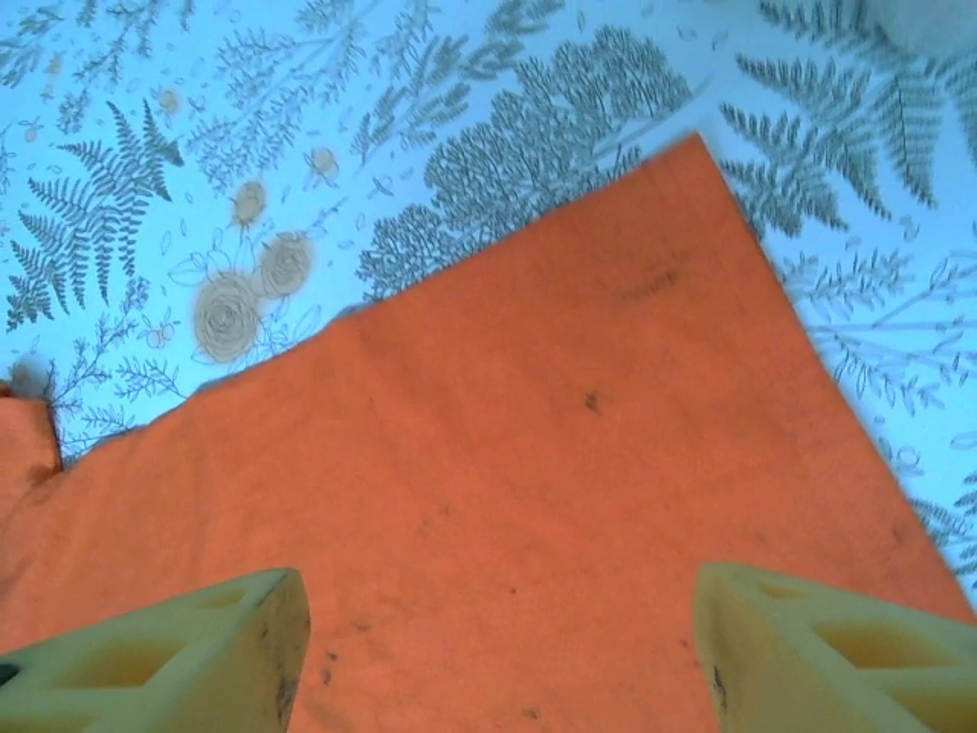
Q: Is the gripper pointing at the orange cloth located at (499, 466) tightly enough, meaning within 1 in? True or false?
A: False.
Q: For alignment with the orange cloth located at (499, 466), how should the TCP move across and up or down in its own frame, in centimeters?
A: 0.3 cm right; 6.4 cm down.
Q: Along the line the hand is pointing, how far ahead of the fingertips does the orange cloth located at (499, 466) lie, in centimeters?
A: Approximately 12.8 cm.
